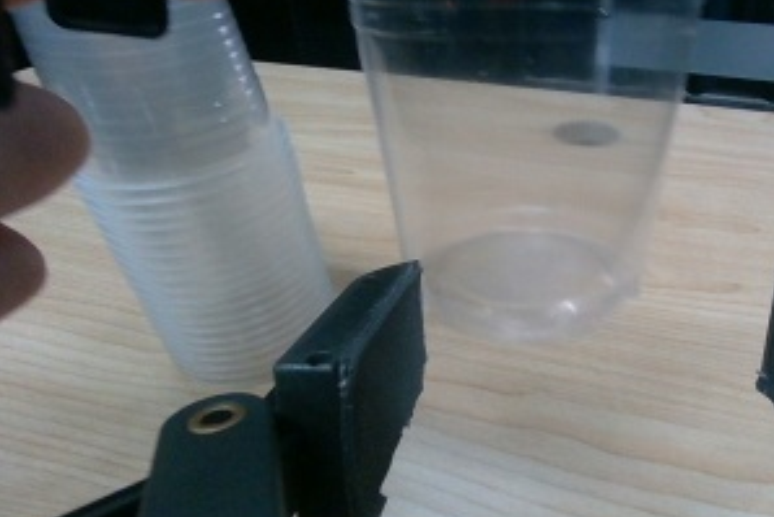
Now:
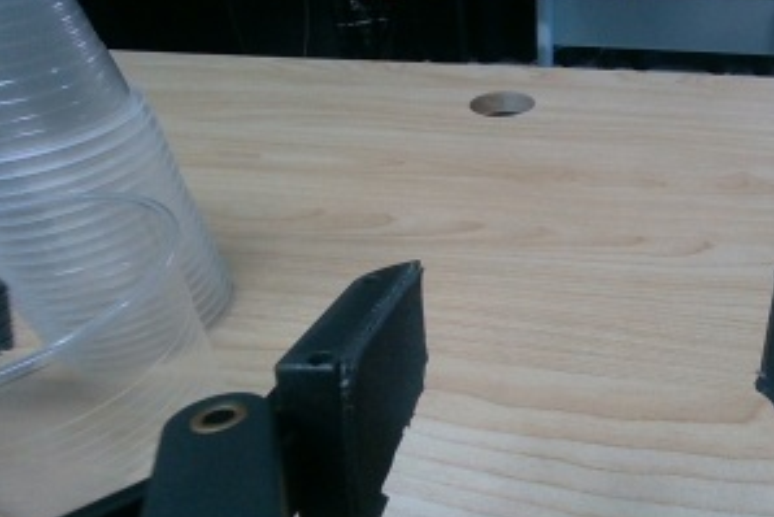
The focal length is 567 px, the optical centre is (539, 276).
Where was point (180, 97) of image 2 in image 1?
[273, 107]
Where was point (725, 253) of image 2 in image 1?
out of view
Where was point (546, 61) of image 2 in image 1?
[603, 79]
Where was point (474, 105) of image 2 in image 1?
[558, 133]
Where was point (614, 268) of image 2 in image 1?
[712, 317]
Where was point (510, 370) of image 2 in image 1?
[614, 417]
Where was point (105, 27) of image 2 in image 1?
hidden
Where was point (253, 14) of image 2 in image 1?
[324, 21]
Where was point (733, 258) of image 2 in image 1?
out of view
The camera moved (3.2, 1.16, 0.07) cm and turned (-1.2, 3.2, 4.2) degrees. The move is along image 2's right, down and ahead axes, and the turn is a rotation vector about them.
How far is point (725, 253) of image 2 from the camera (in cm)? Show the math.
Match in image 1: out of view, so can't triangulate
Depth by eye ≈ 27.6 cm
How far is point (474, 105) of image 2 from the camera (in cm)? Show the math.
Match in image 1: (558, 133)
Lens distortion: small
Corrected for the turn = (558, 133) rotated by (1.2, -3.2, -4.2) degrees = (515, 120)
Shift in x = 515 − 474 = 41 px
Pixels from centre = 515 − 539 = -24 px
Depth = (focal length × move right − pixels from centre × move ahead) ÷ shift = (567 × 3.2 − (-24) × 0.07) ÷ 41 = (1814.4 − (-1.68)) ÷ 41 = 1816.08 ÷ 41 = 44.3 cm
